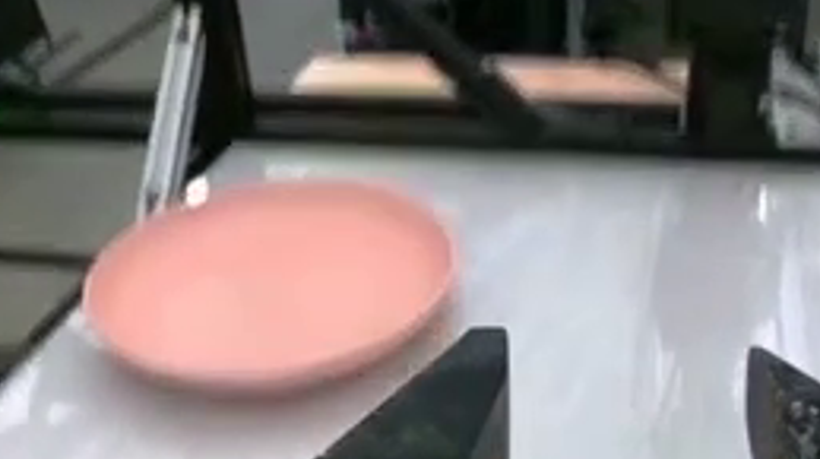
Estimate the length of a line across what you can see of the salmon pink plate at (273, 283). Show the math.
Physical size ≈ 18.9 cm
Edge pixels: (92, 329), (450, 245)
Size in the image = √((450 - 92)² + (329 - 245)²) = 368 px
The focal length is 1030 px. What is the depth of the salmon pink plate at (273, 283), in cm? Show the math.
Distance from the camera = focal length × physical size / size in the image = 1030 × 18.9 / 368 = 52.9 cm
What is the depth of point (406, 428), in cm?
8.0
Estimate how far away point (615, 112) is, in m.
0.74
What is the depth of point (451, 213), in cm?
64.8
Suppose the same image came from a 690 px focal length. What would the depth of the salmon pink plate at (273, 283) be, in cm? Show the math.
Distance from the camera = focal length × physical size / size in the image = 690 × 18.9 / 368 = 35.4 cm
